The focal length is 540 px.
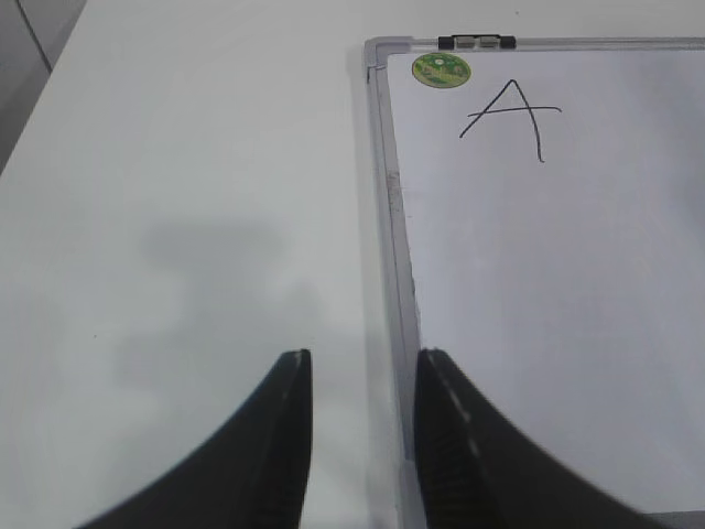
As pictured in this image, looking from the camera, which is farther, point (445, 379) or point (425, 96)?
point (425, 96)

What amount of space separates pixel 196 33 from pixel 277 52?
0.198 ft

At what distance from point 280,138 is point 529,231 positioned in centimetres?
15.2

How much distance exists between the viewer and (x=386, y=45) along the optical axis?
379 millimetres

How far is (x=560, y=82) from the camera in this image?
1.187ft

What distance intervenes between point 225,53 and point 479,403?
338mm

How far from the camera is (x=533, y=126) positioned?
332mm

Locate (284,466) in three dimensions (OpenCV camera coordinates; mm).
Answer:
(-11, 34, 86)

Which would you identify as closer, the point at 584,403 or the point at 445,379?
the point at 445,379

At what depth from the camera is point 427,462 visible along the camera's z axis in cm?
10.2

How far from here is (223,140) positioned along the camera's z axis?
317 mm

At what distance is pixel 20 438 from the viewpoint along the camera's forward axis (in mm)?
210

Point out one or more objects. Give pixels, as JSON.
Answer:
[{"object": "white table", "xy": [177, 220]}]

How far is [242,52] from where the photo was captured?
0.37 m

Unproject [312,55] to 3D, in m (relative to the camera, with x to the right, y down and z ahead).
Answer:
(-0.030, -0.134, 0.375)

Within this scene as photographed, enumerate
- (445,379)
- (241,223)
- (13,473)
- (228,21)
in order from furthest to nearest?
1. (228,21)
2. (241,223)
3. (13,473)
4. (445,379)

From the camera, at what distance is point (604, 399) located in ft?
0.75

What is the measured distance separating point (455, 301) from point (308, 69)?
0.655 feet
